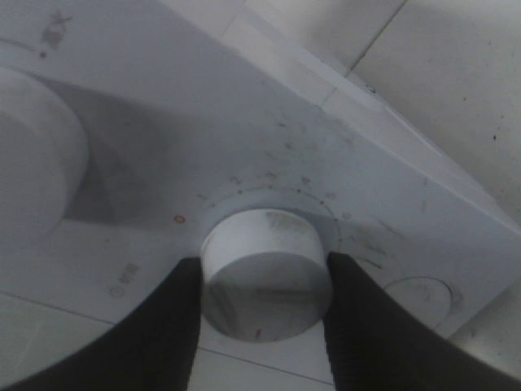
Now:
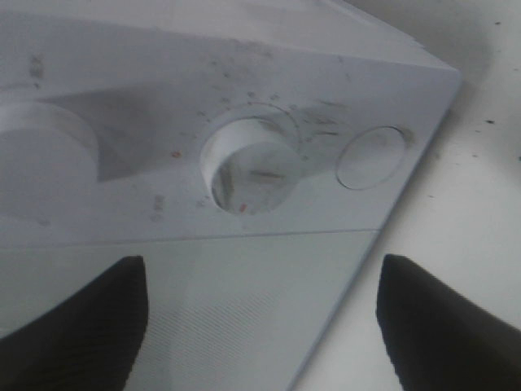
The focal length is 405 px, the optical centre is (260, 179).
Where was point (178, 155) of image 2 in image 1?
[182, 220]
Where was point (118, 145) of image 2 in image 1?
[111, 179]
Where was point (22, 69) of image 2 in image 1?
[32, 30]
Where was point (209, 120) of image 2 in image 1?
[241, 193]
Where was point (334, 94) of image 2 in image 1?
[399, 218]
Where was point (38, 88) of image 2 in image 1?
[42, 63]
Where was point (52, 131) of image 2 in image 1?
[31, 124]
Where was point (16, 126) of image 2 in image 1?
out of view
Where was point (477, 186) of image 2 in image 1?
out of view
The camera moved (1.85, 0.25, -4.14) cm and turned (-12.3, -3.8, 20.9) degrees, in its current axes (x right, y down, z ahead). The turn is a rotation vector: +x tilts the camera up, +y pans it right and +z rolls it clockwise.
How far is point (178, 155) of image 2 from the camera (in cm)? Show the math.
Match in image 1: (182, 220)
Lens distortion: small
With the camera's turn undone = (182, 220) rotated by (12.3, 3.8, -20.9) degrees = (213, 155)
Shift in x = 213 - 178 = 35 px
Pixels from centre = 213 - 260 = -47 px
Depth = (focal length * move right - pixels from centre * move ahead) / shift = (405 * 1.85 - (-47) * (-4.14)) / 35 = (749.25 - 194.58) / 35 = 554.67 / 35 = 15.8 cm
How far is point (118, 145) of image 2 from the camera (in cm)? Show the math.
Match in image 1: (111, 179)
Lens distortion: small
With the camera's turn undone = (111, 179) rotated by (12.3, 3.8, -20.9) degrees = (133, 142)
Shift in x = 133 - 118 = 15 px
Pixels from centre = 133 - 260 = -127 px
Depth = (focal length * move right - pixels from centre * move ahead) / shift = (405 * 1.85 - (-127) * (-4.14)) / 15 = (749.25 - 525.78) / 15 = 223.47 / 15 = 14.9 cm
